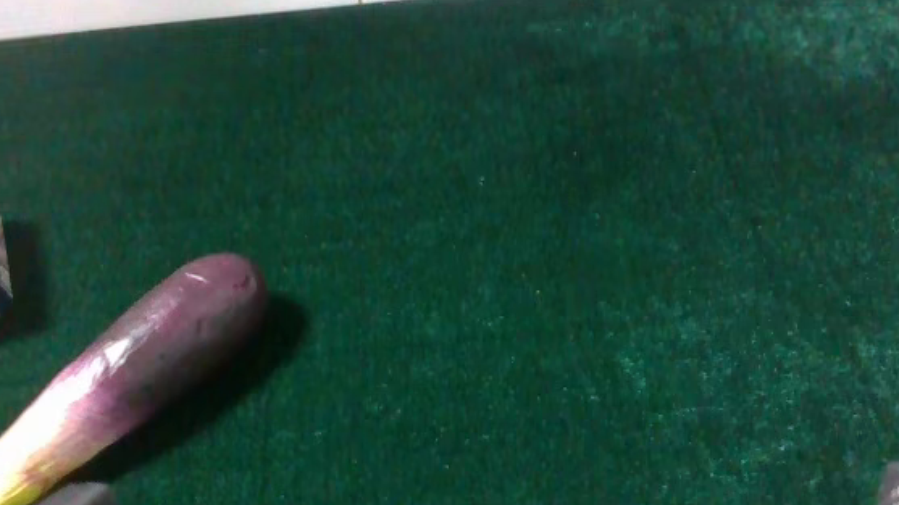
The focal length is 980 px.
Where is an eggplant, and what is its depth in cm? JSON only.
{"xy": [186, 326], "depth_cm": 43.9}
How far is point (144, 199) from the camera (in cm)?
55.1
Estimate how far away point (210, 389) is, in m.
0.463
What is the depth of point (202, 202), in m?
0.548
